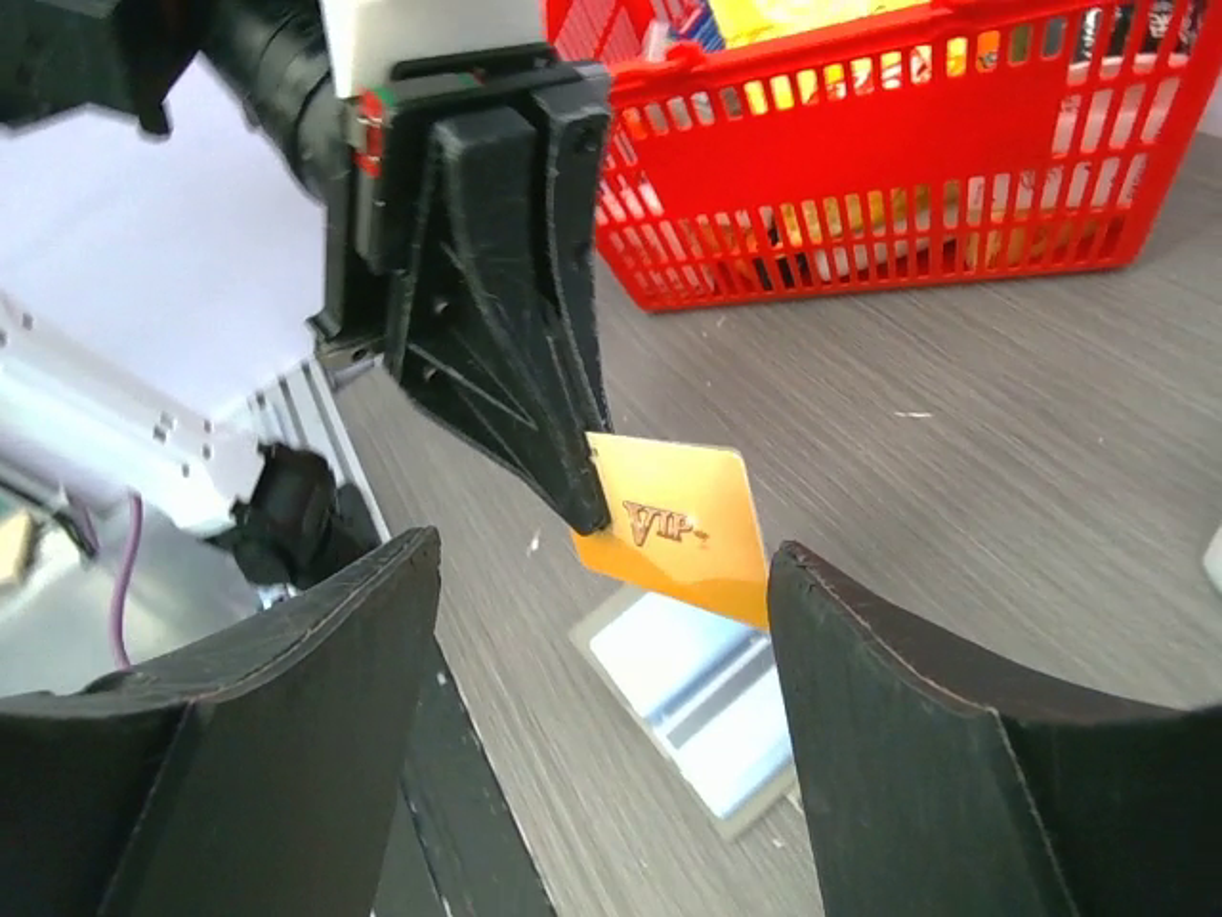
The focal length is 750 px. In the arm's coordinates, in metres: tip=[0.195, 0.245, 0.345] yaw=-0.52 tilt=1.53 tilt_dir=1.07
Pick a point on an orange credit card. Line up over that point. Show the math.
Orange credit card: at (680, 539)
Spot straight below the gripper: (817, 847)
Gap right in the picture: about 0.004 m
Gap up in the picture: about 0.031 m
Picture right, in the arm's axes = (cos(yaw), sin(yaw)) = (cos(-0.52), sin(-0.52)) = (0.868, -0.497)
Picture up, in the arm's axes = (-sin(yaw), cos(yaw)) = (0.497, 0.868)
Move = gap right * picture right + gap up * picture up = 0.004 * (0.868, -0.497) + 0.031 * (0.497, 0.868) = (0.019, 0.025) m
Target = tip + move = (0.195, 0.245) + (0.019, 0.025) = (0.214, 0.270) m
Length of the move = sqrt(0.019^2 + 0.025^2) = 0.031 m
Lined up already (within 0.02 m)? 0.031 >= 0.02, so no
